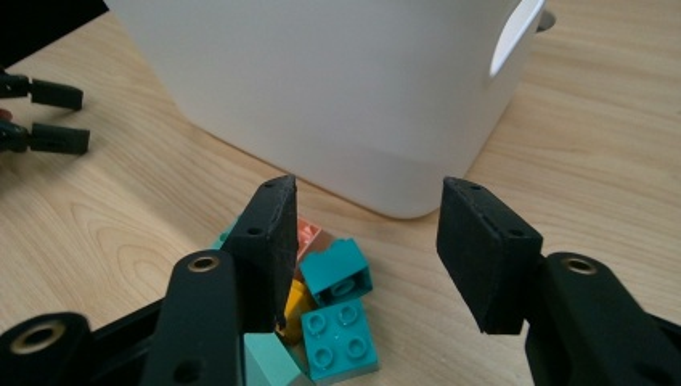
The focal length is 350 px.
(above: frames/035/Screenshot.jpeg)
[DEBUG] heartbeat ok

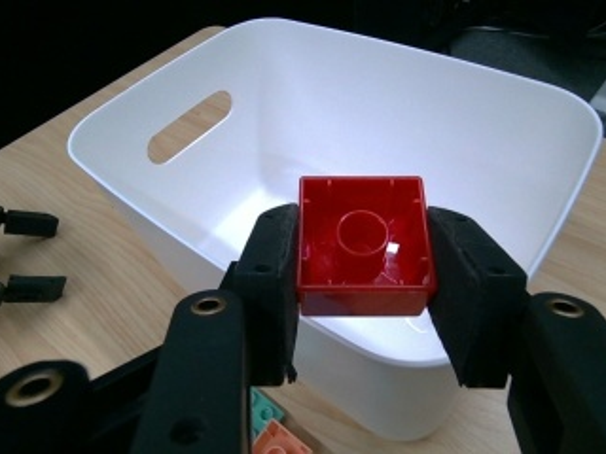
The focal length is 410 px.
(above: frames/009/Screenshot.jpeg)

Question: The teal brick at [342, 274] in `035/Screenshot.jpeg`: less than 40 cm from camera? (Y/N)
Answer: Y

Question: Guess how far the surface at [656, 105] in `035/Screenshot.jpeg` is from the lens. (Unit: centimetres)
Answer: About 24.6 cm from the camera.

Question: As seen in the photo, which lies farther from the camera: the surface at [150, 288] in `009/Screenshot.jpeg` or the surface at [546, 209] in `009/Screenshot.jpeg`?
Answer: The more distant is the surface at [150, 288] in `009/Screenshot.jpeg`.

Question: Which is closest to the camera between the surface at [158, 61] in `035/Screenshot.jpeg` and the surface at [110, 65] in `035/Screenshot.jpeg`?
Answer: the surface at [158, 61] in `035/Screenshot.jpeg`

